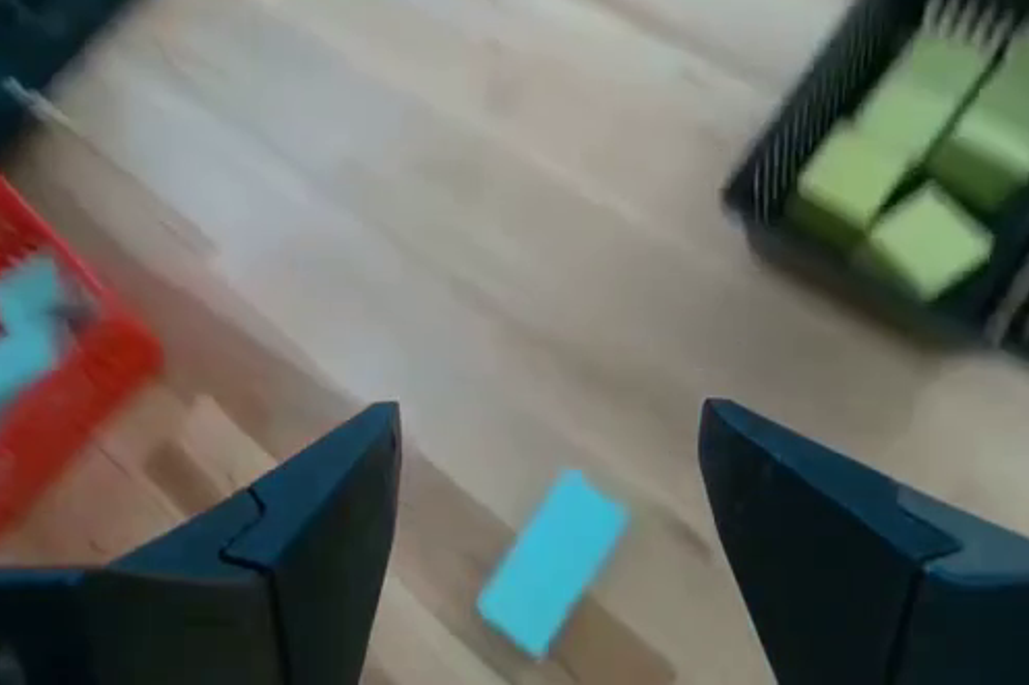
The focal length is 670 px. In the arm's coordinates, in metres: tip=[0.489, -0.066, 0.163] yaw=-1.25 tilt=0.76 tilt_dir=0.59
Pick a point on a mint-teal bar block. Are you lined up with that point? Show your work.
Mint-teal bar block: at (562, 549)
Going straight down, the gripper lands at: (630, 510)
Offset right in the image ≈ -0.025 m
Offset up in the image ≈ -0.014 m
Image right, in the arm's axes = (cos(yaw), sin(yaw)) = (cos(-1.25), sin(-1.25)) = (0.315, -0.949)
Image up, in the arm's axes = (-sin(yaw), cos(yaw)) = (0.949, 0.315)
Move = offset right * image right + offset up * image up = -0.025 * (0.315, -0.949) + (-0.014) * (0.949, 0.315) = (-0.021, 0.019) m
Target = tip + move = (0.489, -0.066) + (-0.021, 0.019) = (0.468, -0.047) m
Length of the move = sqrt((-0.021)^2 + 0.019^2) = 0.028 m
Lined up (within 0.02 m)? 0.028 >= 0.02, so no
